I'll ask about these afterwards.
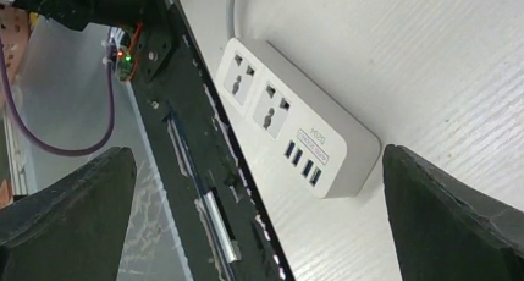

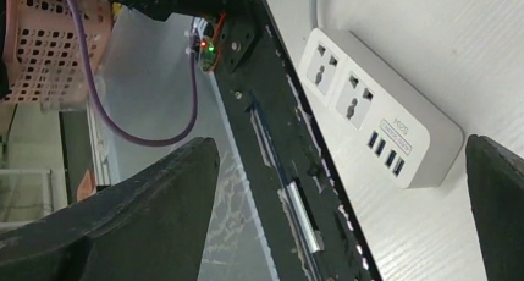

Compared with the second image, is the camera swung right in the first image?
yes
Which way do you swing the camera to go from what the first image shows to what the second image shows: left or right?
left
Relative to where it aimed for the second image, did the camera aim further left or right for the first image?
right
